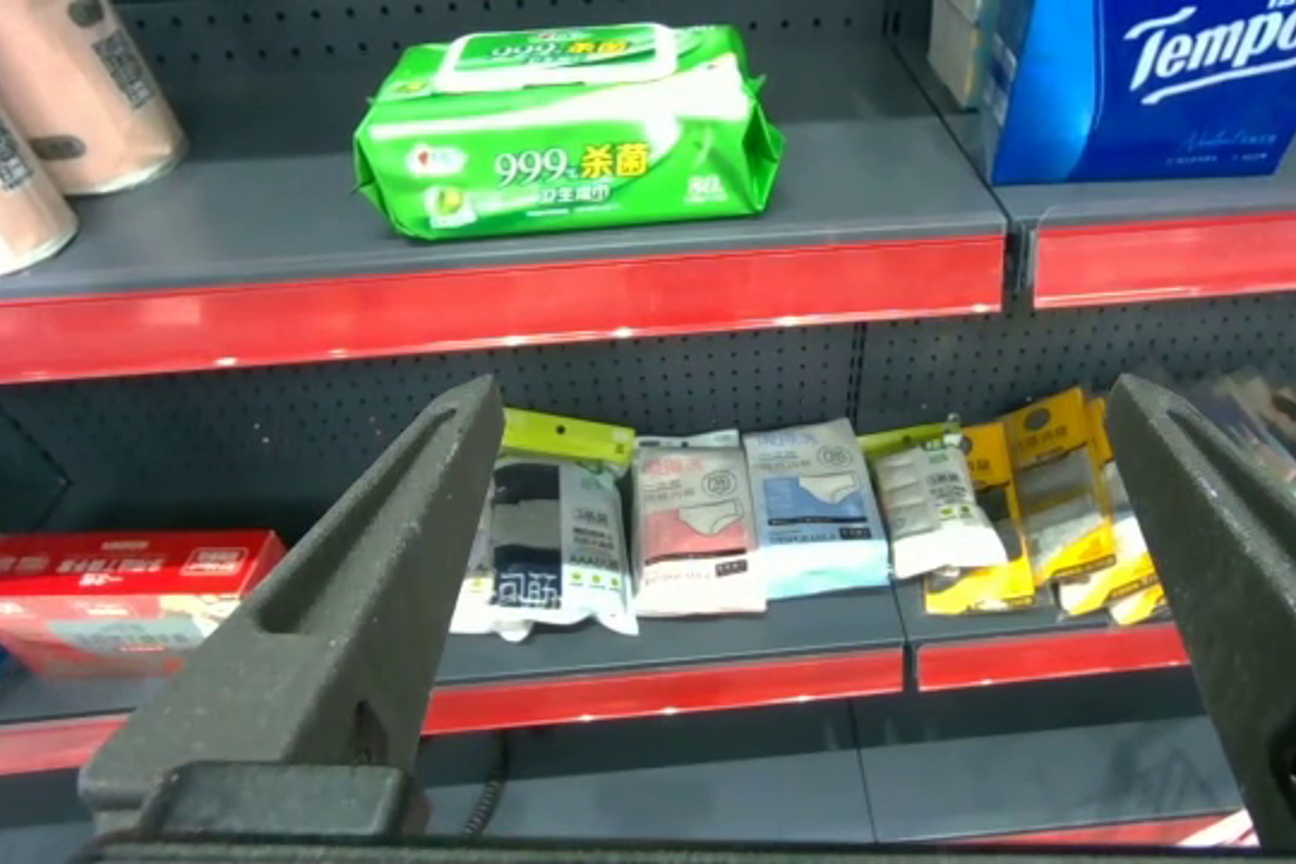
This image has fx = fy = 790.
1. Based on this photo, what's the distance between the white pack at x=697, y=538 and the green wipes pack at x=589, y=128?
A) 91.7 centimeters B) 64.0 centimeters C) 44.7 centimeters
C)
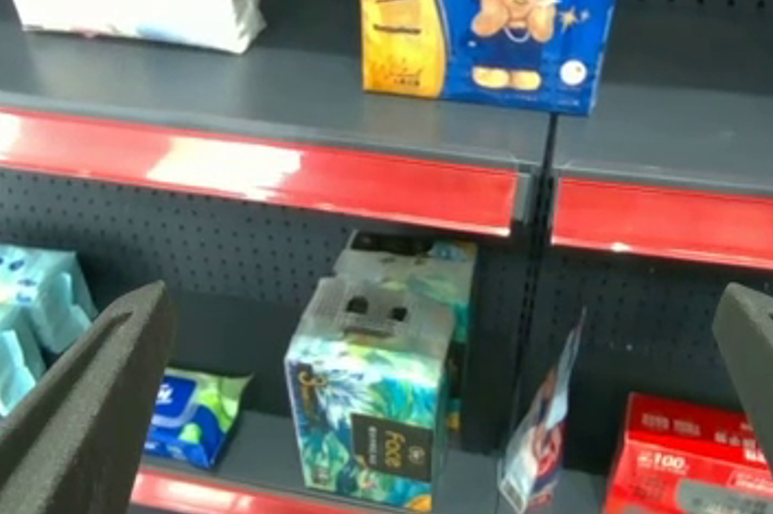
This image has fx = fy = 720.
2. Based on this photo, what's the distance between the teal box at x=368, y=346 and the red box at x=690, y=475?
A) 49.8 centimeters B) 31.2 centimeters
B)
